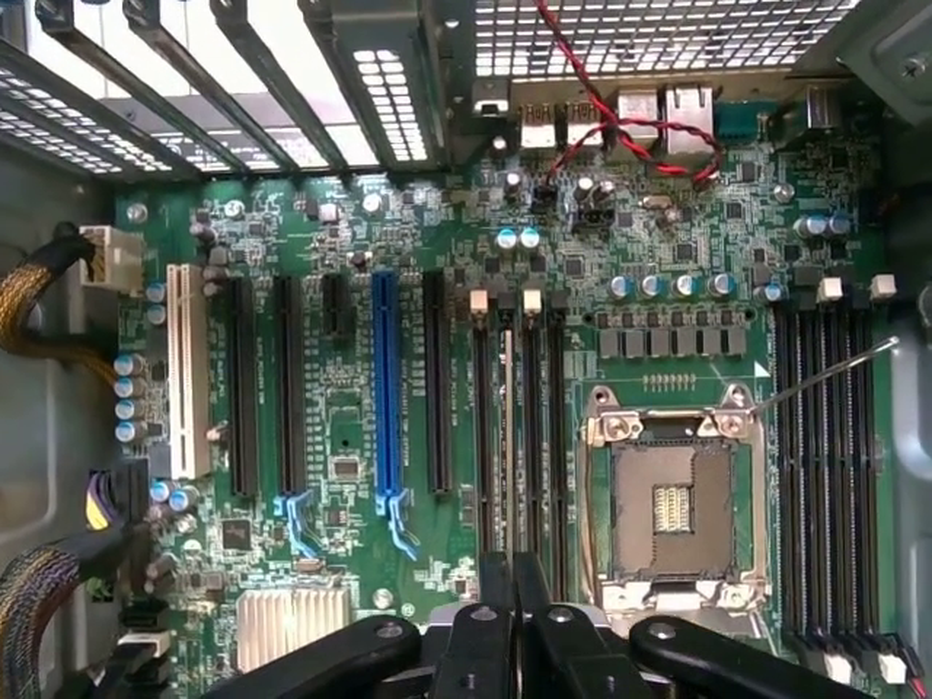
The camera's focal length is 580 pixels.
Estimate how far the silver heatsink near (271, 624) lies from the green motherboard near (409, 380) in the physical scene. 4.6 inches.
